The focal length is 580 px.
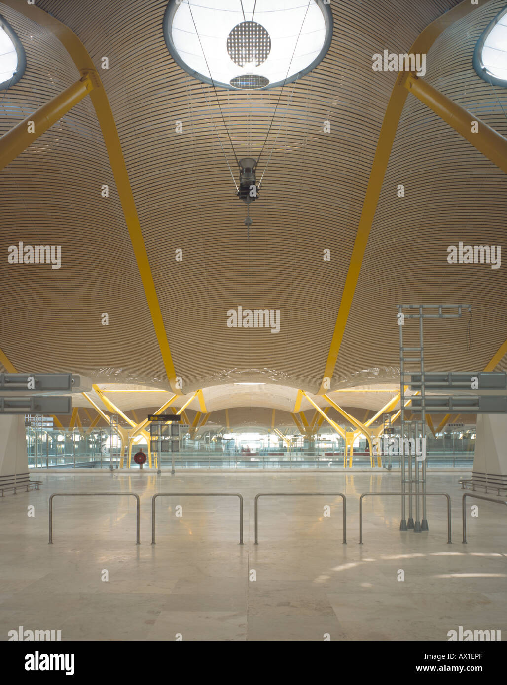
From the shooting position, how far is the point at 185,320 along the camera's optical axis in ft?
77.3

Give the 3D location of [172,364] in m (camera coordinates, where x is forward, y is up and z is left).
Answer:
(27.36, -1.06, 3.82)

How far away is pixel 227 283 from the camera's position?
21.6 m

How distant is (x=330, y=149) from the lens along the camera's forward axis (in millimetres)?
16906

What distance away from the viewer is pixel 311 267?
2075cm

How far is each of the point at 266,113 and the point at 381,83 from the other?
3.25 m

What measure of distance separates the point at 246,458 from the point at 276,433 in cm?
386

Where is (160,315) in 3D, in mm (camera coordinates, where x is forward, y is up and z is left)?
(22781, 1079, 3685)

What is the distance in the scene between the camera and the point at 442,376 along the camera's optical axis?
465 inches

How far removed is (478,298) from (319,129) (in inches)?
365

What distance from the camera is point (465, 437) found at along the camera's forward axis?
39.6 meters

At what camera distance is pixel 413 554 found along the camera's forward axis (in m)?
9.32

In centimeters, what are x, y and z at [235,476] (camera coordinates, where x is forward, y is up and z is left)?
(2798, -651, 85)

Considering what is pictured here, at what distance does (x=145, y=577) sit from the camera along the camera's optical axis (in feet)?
25.6

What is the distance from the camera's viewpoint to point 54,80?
15.2 metres

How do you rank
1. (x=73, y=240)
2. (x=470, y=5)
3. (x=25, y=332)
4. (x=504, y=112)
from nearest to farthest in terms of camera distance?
(x=470, y=5), (x=504, y=112), (x=73, y=240), (x=25, y=332)

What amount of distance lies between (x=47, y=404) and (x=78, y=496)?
8.02 meters

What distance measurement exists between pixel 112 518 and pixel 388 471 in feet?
69.1

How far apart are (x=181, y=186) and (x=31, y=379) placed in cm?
870
